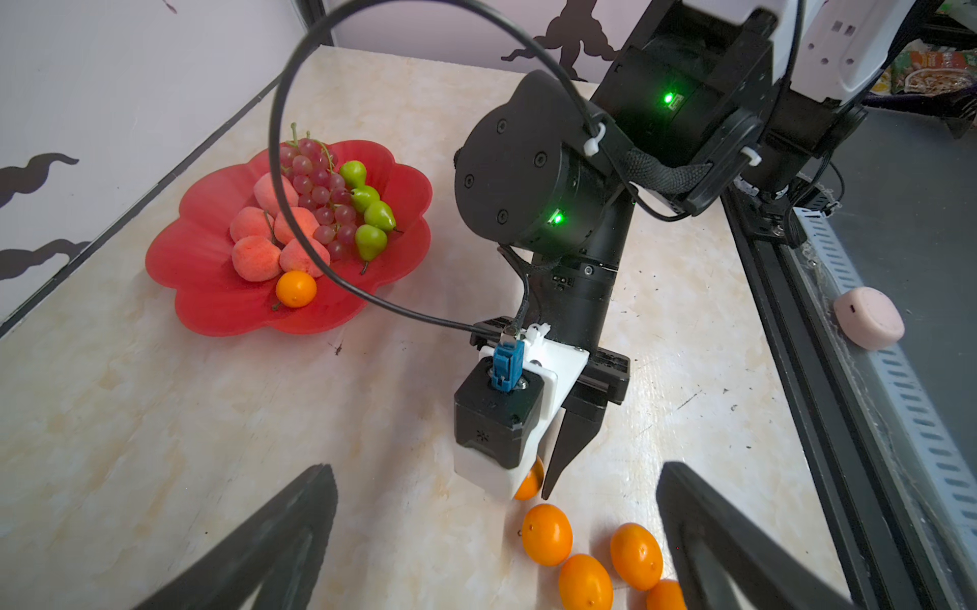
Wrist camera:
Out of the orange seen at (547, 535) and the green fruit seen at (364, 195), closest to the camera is the orange.
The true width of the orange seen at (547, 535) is 33 mm.
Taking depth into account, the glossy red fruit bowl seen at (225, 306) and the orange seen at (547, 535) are 312 mm apart.
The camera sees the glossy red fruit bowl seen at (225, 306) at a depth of 299 mm.
